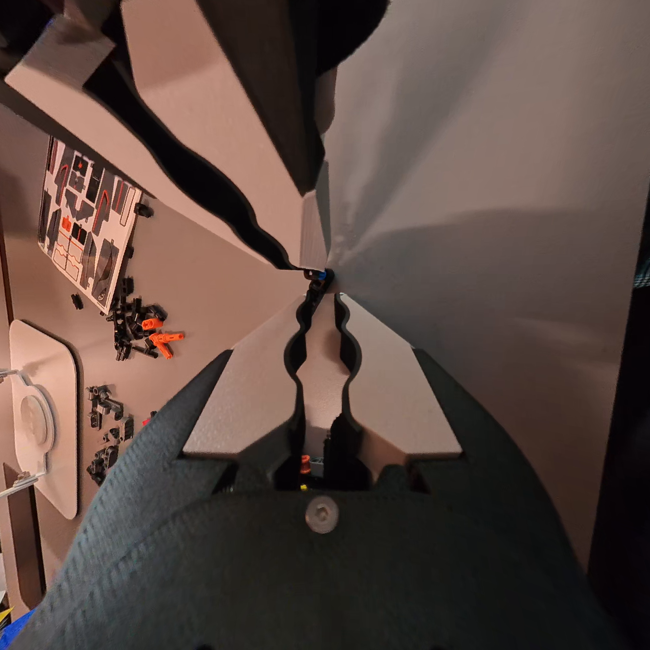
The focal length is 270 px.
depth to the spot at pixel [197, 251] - 0.20 m
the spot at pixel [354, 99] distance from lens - 0.14 m
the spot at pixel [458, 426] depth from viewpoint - 0.07 m
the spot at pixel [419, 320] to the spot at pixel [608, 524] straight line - 0.11 m
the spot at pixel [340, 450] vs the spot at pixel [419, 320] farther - The spot at pixel [340, 450]
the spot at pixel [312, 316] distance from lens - 0.16 m
